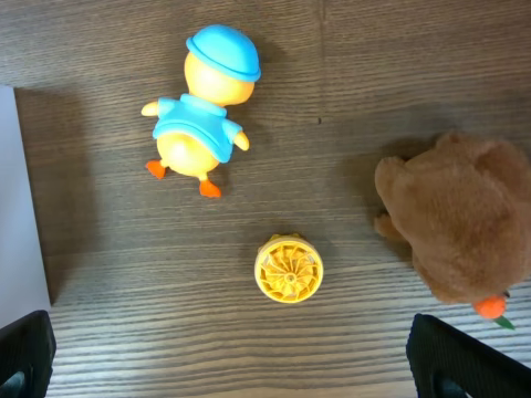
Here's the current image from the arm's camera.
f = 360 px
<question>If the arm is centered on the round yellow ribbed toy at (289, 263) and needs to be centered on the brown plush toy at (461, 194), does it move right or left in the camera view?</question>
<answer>Right</answer>
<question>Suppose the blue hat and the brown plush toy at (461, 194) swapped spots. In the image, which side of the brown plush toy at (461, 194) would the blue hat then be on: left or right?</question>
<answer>Right</answer>
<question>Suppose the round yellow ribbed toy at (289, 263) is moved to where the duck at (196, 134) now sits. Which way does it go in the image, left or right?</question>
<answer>Left</answer>
